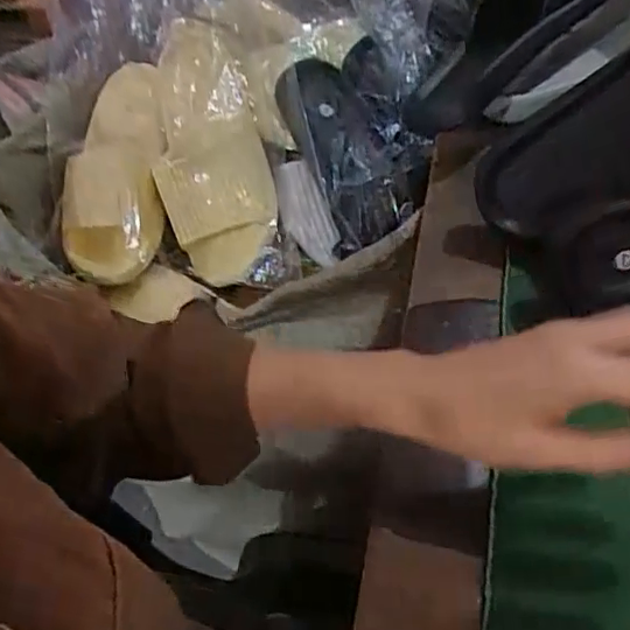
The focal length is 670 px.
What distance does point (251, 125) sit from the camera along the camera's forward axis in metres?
0.655

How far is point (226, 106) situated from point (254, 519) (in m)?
0.439

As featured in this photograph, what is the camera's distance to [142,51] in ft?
2.427

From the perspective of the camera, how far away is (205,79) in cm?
65.1

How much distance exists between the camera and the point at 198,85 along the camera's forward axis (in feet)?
2.174

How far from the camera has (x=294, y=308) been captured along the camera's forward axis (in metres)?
0.607

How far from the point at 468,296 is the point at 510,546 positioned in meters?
0.188

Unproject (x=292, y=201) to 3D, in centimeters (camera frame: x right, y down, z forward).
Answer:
(-2.2, -11.2, 65.7)

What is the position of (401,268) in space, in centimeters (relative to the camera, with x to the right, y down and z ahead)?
(7.4, -3.9, 56.6)

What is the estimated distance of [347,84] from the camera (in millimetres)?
670

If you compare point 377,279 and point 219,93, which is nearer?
point 377,279

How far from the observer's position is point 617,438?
29.9 cm

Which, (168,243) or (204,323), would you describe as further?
(168,243)

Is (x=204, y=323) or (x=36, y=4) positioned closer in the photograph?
(x=204, y=323)

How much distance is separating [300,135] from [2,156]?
1.034ft

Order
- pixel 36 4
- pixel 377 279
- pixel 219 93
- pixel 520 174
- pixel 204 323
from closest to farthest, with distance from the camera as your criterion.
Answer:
1. pixel 204 323
2. pixel 520 174
3. pixel 377 279
4. pixel 219 93
5. pixel 36 4

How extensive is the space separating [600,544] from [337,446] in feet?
0.974

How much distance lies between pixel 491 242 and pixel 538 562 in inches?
9.38

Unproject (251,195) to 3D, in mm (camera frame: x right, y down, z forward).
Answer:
(-63, -118, 656)

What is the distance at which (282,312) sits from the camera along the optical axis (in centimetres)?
61.0

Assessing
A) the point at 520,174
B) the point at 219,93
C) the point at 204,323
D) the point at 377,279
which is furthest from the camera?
the point at 219,93

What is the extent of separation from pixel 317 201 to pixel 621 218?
0.288 meters

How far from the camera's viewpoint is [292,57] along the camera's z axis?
70.0 centimetres
